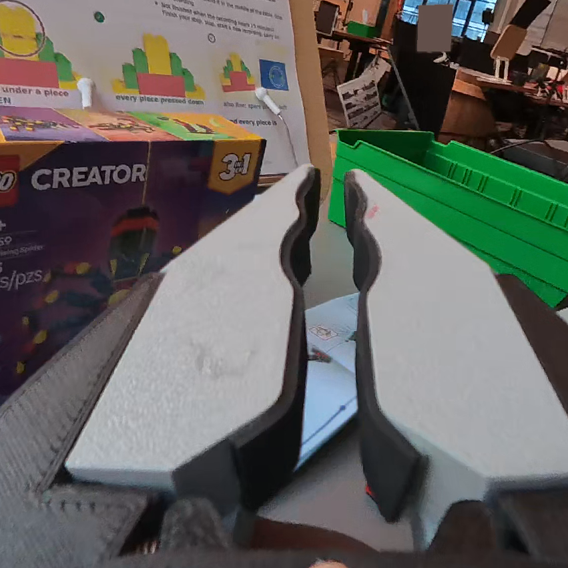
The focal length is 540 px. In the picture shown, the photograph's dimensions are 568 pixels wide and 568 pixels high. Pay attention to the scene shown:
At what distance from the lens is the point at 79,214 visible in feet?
0.766

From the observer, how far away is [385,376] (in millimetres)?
77

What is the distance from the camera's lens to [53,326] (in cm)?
25.5

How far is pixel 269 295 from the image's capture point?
9.2 centimetres

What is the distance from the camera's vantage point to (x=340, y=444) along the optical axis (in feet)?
0.999

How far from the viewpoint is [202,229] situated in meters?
0.291

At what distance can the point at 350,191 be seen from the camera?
12.1 cm

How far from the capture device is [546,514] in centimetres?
6.1
